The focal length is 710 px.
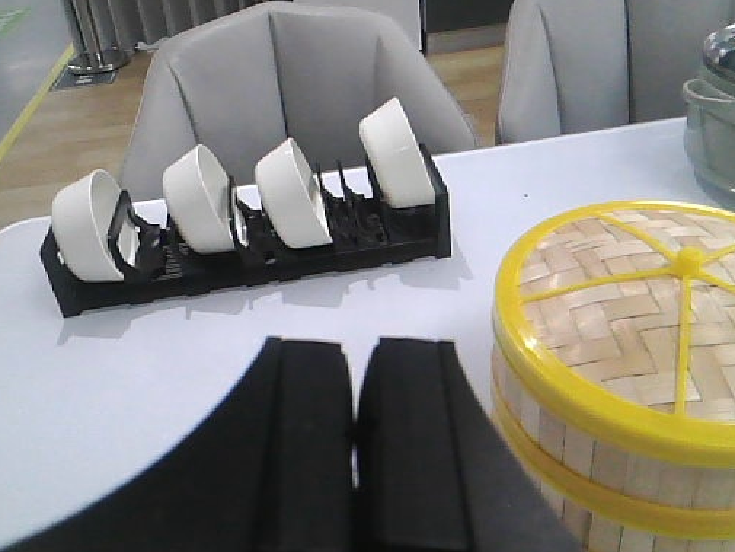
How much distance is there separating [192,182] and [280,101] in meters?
0.382

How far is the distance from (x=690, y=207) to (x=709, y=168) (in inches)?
12.22

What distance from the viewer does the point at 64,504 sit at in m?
0.542

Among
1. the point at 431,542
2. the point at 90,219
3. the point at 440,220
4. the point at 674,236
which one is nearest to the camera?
the point at 431,542

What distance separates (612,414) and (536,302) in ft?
0.287

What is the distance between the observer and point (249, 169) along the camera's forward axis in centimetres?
103.2

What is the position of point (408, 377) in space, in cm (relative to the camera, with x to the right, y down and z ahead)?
(0.6, 1.4, 10.2)

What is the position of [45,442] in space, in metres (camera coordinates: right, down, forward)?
(-0.262, 0.134, 0.592)

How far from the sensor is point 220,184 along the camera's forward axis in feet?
2.477

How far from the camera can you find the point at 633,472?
0.401 metres

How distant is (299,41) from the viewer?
1.007m

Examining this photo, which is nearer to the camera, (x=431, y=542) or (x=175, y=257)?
(x=431, y=542)

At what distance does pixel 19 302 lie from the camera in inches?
29.59

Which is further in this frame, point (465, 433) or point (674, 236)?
point (674, 236)

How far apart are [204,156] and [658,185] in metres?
0.516

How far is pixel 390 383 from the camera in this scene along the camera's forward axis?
0.326 ft

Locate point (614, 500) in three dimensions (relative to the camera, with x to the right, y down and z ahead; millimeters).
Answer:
(141, 127, 420)

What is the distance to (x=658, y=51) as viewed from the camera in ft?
3.560

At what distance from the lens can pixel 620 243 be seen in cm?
46.8

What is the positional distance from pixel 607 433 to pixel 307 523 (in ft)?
1.143

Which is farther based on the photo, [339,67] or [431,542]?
[339,67]

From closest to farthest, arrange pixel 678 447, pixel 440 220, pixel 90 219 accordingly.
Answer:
pixel 678 447, pixel 90 219, pixel 440 220

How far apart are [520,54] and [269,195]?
528 mm
